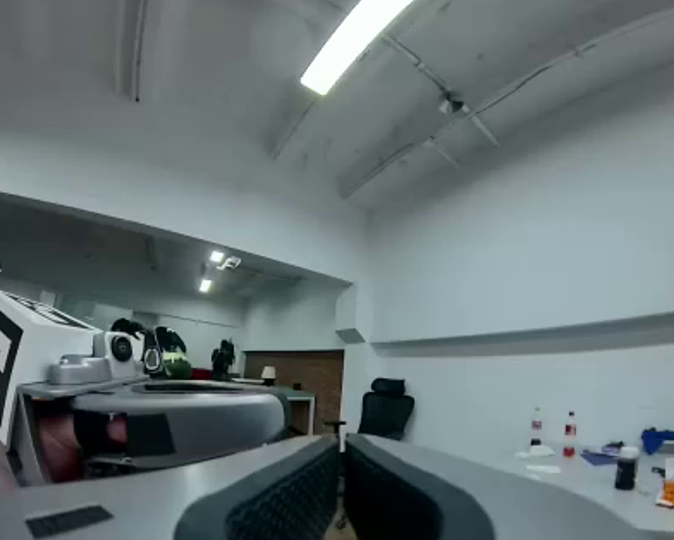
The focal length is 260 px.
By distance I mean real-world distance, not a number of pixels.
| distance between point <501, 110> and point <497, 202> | 0.74m |
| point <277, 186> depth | 2.74m |
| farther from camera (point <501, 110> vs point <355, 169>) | point <355, 169> |
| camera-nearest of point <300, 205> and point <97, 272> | point <300, 205> |
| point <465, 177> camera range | 2.23m |
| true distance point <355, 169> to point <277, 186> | 0.93m |
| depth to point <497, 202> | 1.91m |
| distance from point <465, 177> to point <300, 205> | 1.66m |
